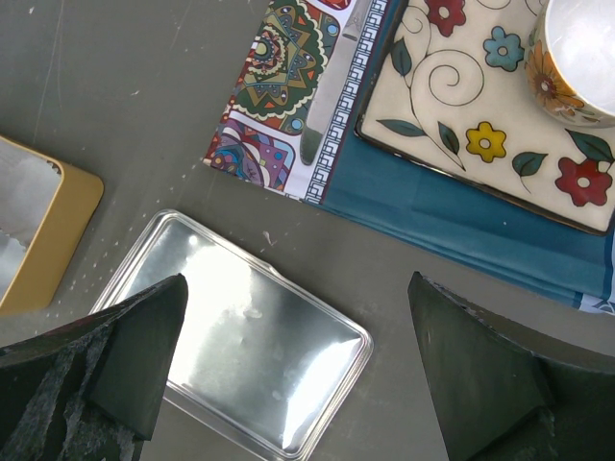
### Which side of the frame should the flowered plate at pixel x=452, y=106 be slid toward to align with the gripper?
left

### To get to the cup at pixel x=571, y=43 in this view, which way must the flowered plate at pixel x=452, y=106 slide, left or right?
right

